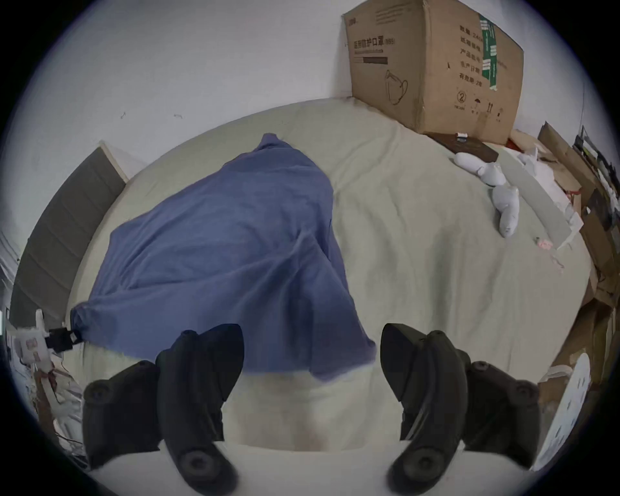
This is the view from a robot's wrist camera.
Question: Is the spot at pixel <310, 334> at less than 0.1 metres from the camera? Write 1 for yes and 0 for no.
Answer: 0

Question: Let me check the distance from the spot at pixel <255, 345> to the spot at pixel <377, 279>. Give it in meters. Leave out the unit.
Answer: 0.148

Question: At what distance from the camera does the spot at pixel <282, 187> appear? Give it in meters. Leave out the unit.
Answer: 0.278

